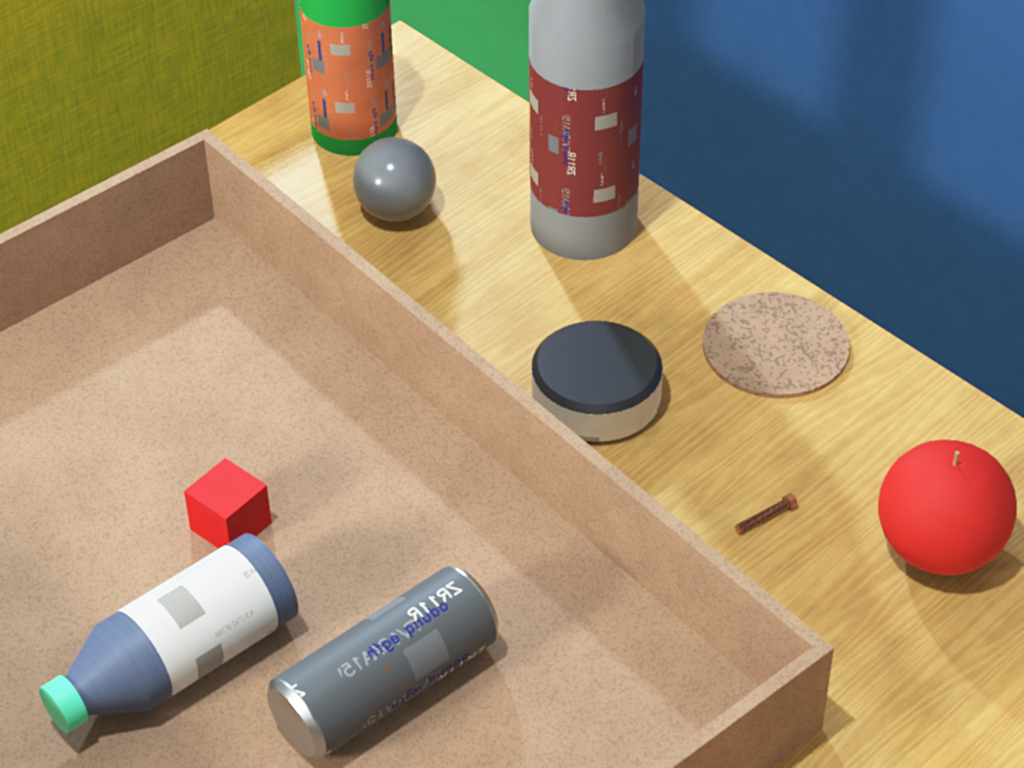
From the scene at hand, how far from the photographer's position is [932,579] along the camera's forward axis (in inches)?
55.15

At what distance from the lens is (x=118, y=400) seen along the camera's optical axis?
59.48 inches

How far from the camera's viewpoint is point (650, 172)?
2078 millimetres

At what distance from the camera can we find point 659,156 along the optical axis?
205.5cm

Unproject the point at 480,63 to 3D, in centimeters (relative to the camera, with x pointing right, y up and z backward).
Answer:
(-4.0, 40.6, -291.3)

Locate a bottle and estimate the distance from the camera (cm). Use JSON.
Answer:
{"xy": [175, 634], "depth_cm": 130.7}

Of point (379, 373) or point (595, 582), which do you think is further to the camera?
point (379, 373)

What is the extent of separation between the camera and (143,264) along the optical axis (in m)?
1.603

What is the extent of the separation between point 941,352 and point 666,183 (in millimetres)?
312

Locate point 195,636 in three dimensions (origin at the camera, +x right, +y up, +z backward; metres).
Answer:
(-0.180, -0.144, -1.312)

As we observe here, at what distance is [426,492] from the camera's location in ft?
4.760

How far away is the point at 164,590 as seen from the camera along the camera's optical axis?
1325mm

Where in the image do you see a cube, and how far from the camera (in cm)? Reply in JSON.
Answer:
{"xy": [227, 504], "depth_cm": 139.8}

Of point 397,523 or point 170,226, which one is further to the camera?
point 170,226

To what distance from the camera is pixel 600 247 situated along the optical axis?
1.599 meters

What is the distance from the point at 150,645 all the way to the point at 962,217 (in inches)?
31.45

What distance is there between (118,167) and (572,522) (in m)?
0.639

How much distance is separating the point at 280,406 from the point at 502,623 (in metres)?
0.233

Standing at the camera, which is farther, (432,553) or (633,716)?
(432,553)
